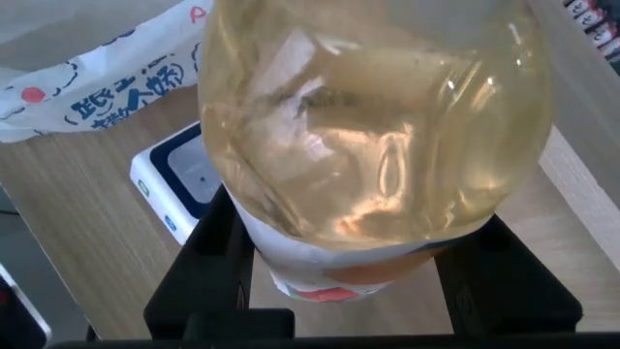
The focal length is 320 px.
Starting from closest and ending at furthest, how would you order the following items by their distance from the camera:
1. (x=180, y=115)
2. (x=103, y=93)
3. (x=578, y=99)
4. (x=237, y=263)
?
(x=237, y=263)
(x=578, y=99)
(x=103, y=93)
(x=180, y=115)

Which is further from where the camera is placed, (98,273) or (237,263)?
(98,273)

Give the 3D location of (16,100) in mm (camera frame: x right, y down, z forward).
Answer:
(-224, -55, 241)

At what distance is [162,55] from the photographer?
0.991 ft

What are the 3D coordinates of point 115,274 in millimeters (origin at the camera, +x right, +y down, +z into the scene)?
(-189, 101, 307)

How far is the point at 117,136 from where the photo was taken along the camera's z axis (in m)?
0.354

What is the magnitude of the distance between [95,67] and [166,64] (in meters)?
0.066

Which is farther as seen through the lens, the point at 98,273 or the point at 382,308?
the point at 382,308

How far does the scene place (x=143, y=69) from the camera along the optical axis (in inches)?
11.77

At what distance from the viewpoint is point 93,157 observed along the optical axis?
33.5cm

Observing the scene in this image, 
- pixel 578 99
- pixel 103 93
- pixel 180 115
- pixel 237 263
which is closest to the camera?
pixel 237 263

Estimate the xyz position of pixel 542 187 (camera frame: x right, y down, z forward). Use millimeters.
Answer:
(197, 13, 262)

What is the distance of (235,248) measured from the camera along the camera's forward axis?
8.6 cm

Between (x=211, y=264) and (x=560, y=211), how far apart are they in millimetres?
287

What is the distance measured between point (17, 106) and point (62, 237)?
0.413ft

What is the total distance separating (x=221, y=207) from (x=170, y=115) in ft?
1.100

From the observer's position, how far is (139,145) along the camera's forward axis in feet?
1.183

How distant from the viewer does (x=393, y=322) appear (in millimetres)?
431

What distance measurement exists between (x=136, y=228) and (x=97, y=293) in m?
0.068

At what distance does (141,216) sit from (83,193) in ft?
0.196

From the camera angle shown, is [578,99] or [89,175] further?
[89,175]

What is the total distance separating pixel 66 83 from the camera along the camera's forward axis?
10.09 inches

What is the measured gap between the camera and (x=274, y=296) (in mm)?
356
